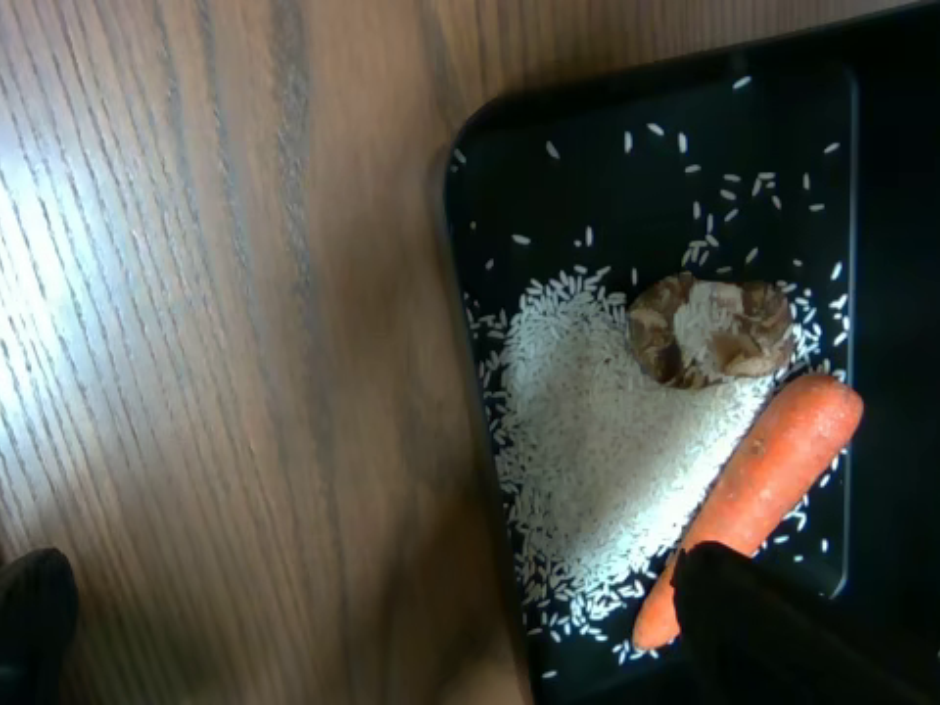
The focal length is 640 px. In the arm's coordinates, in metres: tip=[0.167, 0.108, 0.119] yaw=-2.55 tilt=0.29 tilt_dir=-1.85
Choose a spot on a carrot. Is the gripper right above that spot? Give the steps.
Carrot: at (799, 433)
Spot straight below the gripper: (288, 351)
Error right in the image ≈ 0.190 m
Error up in the image ≈ -0.034 m
Image right, in the arm's axes = (cos(yaw), sin(yaw)) = (cos(-2.55), sin(-2.55)) = (-0.830, -0.558)
Image up, in the arm's axes = (-sin(yaw), cos(yaw)) = (0.558, -0.830)
Move = error right × image right + error up × image up = 0.190 × (-0.830, -0.558) + (-0.034) × (0.558, -0.830) = (-0.177, -0.078) m
Goal = tip + move = (0.167, 0.108) + (-0.177, -0.078) = (-0.010, 0.030) m
Distance to move = √((-0.177)² + (-0.078)²) = 0.193 m
Lined up (within 0.02 m)? 0.193 ≥ 0.02, so no
